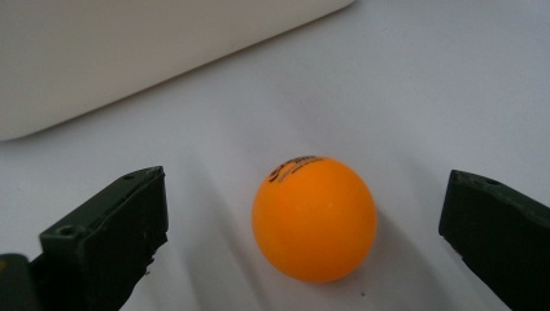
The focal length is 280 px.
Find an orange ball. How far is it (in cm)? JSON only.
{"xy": [314, 211], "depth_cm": 7.8}
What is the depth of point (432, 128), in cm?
13.6
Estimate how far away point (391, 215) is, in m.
0.113
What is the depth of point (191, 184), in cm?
12.1
